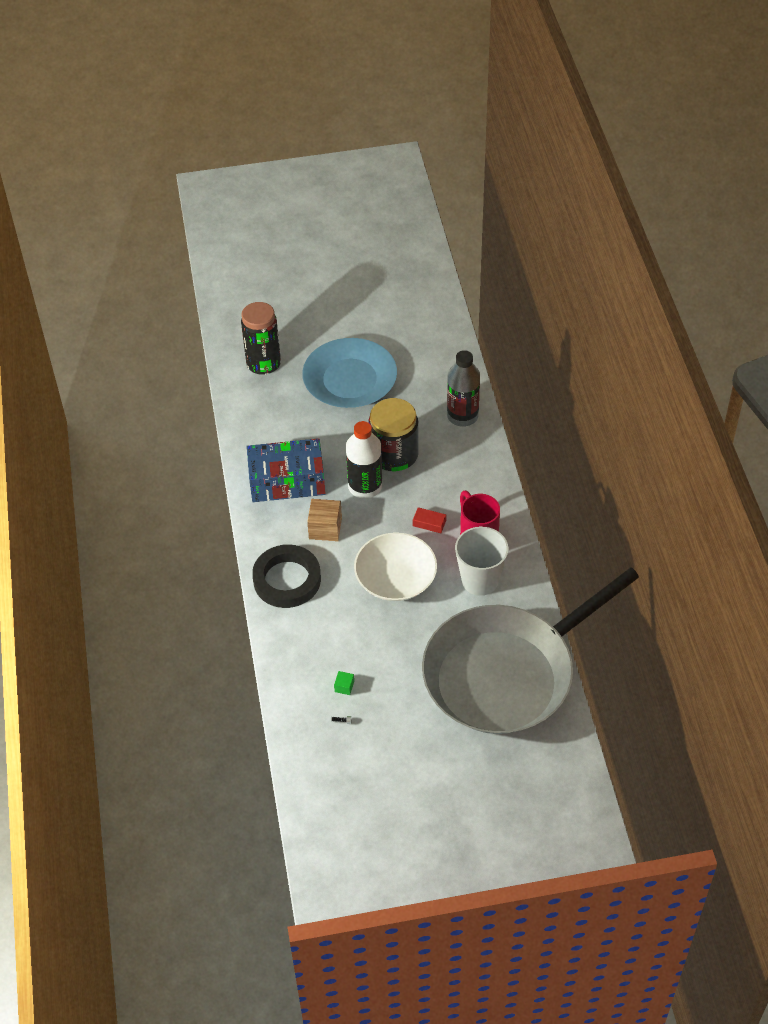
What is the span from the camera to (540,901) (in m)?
1.989

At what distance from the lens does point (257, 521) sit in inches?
110.59

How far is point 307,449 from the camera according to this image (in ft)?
9.263

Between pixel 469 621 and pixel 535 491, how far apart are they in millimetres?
942

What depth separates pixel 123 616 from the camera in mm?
3566

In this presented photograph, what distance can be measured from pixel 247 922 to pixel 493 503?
101.2cm

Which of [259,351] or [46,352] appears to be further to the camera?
[46,352]

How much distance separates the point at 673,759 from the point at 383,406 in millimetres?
781

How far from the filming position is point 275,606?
2.698 m

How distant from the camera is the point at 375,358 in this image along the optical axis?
3.025 metres

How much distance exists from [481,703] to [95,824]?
3.222ft

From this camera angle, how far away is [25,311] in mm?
3367

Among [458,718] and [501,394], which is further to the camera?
[501,394]

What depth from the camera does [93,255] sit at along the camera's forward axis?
4274 mm

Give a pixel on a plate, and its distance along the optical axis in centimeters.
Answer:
[349, 372], 301.4 centimeters

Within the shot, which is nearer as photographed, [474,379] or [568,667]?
[568,667]

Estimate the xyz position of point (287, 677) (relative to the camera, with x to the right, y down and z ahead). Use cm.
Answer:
(-15.6, 26.8, 261.3)

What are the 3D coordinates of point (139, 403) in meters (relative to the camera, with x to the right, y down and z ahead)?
(-0.599, -0.266, 3.950)
